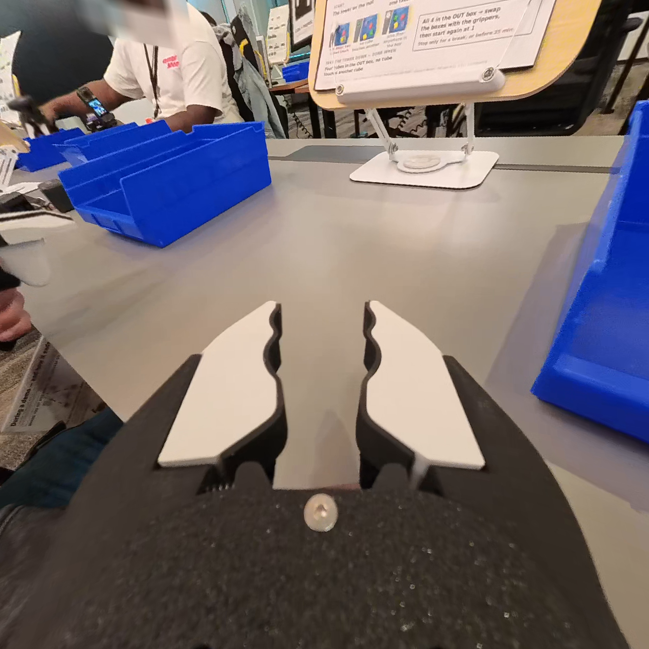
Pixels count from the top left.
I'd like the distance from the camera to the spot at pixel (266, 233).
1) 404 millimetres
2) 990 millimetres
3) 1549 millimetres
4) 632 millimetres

1

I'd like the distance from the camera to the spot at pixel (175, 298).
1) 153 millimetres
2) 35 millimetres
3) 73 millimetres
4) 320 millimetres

4

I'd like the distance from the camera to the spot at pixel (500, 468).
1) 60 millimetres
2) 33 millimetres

1

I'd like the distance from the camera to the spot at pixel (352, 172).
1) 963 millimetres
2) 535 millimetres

2

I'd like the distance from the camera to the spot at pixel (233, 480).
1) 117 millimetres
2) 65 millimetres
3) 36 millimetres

2

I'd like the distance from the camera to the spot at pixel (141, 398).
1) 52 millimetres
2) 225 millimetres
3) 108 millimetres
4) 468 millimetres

2

